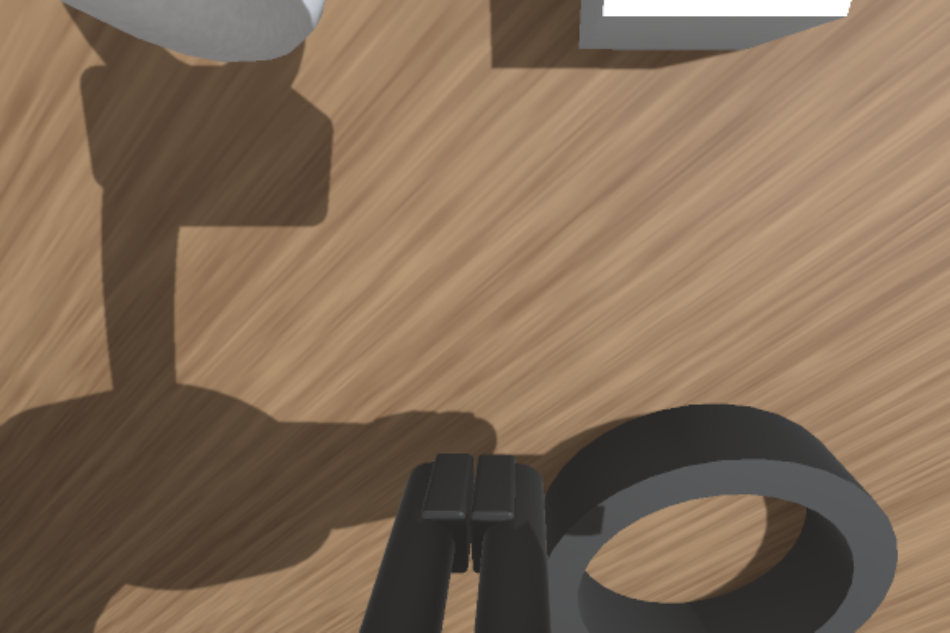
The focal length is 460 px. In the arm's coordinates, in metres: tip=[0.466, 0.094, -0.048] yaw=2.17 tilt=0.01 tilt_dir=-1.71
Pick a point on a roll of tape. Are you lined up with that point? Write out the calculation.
Roll of tape: pixel (746, 615)
Going straight down, the gripper lands at: (484, 429)
Offset right in the picture ≈ 0.089 m
Offset up in the picture ≈ -0.068 m
Picture right, in the arm's axes = (cos(yaw), sin(yaw)) = (cos(2.17), sin(2.17)) = (-0.564, 0.826)
Picture up, in the arm's axes = (-sin(yaw), cos(yaw)) = (-0.826, -0.564)
Move = offset right × picture right + offset up × picture up = 0.089 × (-0.564, 0.826) + (-0.068) × (-0.826, -0.564) = (0.006, 0.112) m
Goal = tip + move = (0.466, 0.094) + (0.006, 0.112) = (0.472, 0.206) m
Length of the move = √(0.006² + 0.112²) = 0.112 m
Lined up (within 0.02 m)? 0.112 ≥ 0.02, so no
